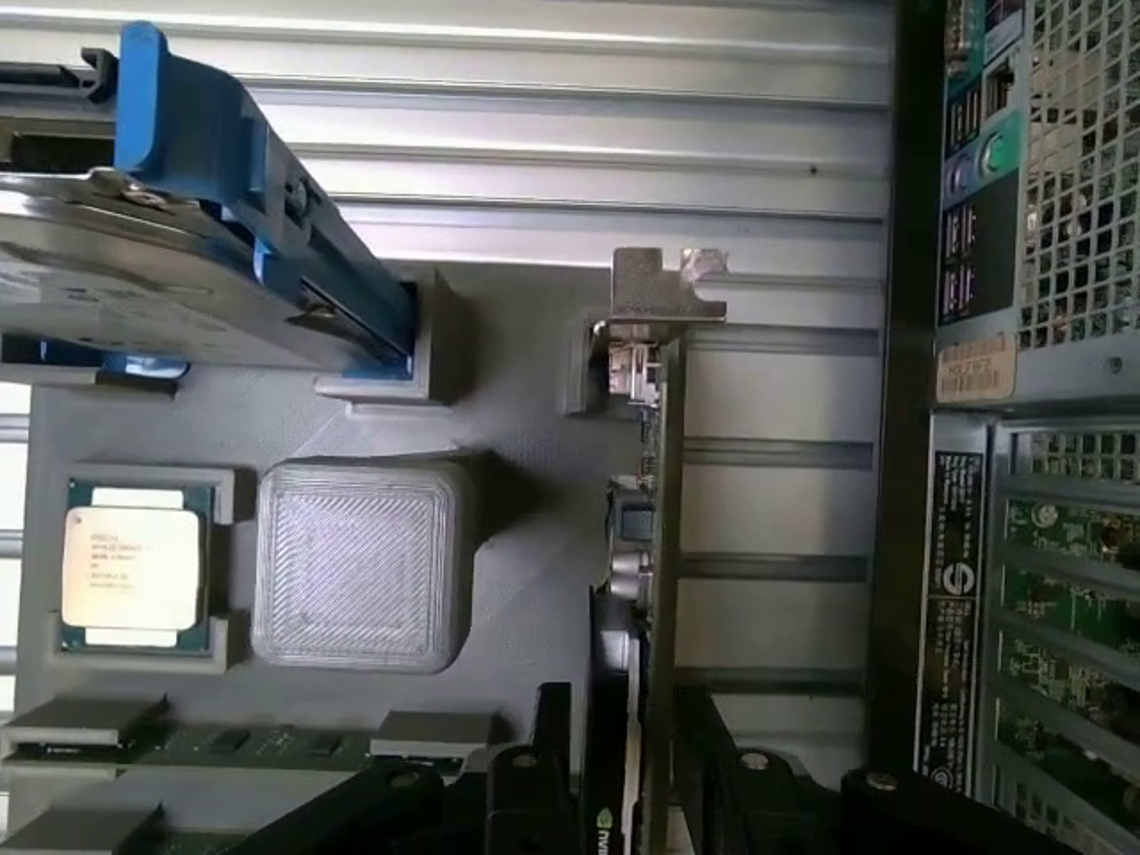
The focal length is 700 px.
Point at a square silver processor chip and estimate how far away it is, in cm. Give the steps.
Location: (132, 560)
Opposite edges: (63, 565), (201, 572)
Apparent span = √((201 - 63)² + (572 - 565)²) = 138 px
Real span ≈ 4.3 cm
Distance = focal length · real span / apparent span = 700 · 4.3 / 138 = 21.8 cm
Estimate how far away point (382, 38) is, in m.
0.242
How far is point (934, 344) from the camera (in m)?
0.223
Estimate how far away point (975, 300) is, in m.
0.203
